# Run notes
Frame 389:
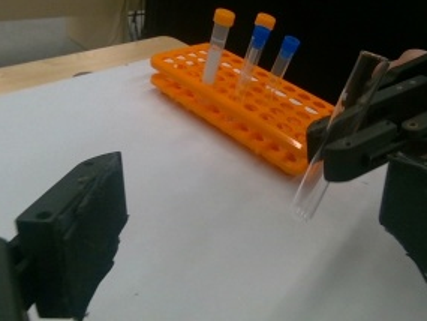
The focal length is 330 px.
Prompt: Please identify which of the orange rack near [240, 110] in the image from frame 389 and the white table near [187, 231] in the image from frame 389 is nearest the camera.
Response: the white table

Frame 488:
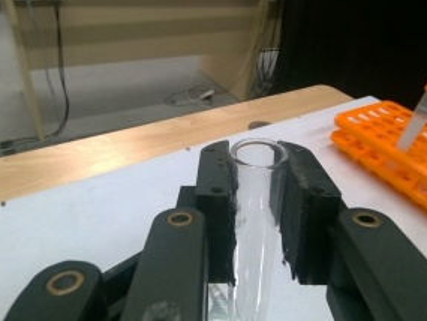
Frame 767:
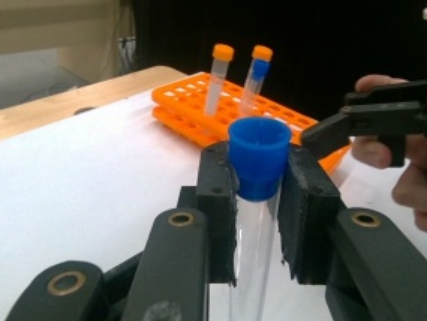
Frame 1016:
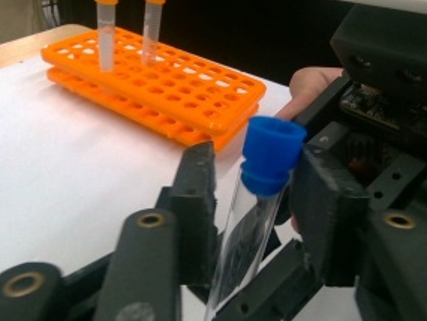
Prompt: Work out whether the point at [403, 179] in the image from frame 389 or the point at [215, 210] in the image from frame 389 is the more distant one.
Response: the point at [215, 210] in the image from frame 389

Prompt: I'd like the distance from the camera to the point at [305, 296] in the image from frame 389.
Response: 24.8 cm

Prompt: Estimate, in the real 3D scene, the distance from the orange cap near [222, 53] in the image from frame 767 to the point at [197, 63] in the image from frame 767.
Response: 114.7 cm

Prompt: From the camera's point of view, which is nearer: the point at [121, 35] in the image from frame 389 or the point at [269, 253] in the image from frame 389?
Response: the point at [269, 253] in the image from frame 389

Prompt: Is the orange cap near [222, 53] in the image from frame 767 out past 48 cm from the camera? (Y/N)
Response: N

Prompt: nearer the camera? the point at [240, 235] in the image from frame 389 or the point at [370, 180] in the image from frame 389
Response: the point at [240, 235] in the image from frame 389

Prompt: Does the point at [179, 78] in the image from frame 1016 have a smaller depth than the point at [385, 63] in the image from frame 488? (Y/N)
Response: Y

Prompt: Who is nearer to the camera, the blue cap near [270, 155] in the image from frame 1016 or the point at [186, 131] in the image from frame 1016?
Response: the blue cap near [270, 155] in the image from frame 1016

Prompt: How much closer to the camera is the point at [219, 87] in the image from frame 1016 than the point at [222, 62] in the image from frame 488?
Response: 167.8 cm

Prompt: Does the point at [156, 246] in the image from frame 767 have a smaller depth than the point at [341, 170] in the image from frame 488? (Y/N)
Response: Y

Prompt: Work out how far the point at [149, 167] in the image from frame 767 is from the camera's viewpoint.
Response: 37.4 cm

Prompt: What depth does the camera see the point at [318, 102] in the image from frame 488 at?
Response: 59.4 cm

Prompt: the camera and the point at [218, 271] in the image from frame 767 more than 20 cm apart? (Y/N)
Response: N

